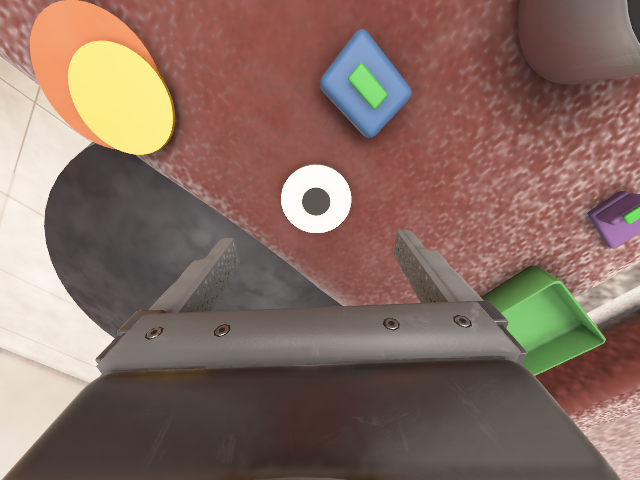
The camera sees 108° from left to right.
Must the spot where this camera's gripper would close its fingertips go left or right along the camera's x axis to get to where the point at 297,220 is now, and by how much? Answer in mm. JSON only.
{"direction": "left", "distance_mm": 20}

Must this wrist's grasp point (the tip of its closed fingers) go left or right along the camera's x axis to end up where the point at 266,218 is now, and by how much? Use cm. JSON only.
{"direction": "left", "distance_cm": 5.4}

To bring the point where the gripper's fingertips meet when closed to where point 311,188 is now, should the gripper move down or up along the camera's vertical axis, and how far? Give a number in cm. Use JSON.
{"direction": "up", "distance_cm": 5.4}

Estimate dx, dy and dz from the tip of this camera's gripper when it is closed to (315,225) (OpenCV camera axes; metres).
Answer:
(-0.002, -0.020, 0.080)

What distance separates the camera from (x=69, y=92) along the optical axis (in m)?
0.190

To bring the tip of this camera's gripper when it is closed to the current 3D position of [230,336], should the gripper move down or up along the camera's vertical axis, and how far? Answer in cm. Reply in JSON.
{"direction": "down", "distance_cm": 2.4}

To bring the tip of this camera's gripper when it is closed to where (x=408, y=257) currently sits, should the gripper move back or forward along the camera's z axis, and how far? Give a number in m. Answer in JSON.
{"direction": "back", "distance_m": 0.027}

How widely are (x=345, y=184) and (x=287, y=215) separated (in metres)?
0.066

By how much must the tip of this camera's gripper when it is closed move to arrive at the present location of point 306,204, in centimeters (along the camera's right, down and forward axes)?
(-1.0, -4.0, 6.6)

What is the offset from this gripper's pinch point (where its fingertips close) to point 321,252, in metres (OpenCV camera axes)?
(0.005, 0.010, 0.100)

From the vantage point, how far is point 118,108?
0.630ft

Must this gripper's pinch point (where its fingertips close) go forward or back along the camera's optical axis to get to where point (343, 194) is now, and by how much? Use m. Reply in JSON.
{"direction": "forward", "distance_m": 0.064}

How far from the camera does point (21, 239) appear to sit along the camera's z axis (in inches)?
41.57

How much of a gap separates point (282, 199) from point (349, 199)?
0.219ft

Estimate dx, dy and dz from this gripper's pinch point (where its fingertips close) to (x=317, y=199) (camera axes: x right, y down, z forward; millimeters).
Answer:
(1, -44, 64)

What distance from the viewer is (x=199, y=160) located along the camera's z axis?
0.219 m

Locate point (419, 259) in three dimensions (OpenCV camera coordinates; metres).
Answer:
(0.053, 0.010, 0.123)

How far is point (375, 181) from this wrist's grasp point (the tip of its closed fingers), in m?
0.106

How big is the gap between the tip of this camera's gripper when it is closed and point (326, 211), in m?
0.080

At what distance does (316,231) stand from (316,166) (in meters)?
0.067
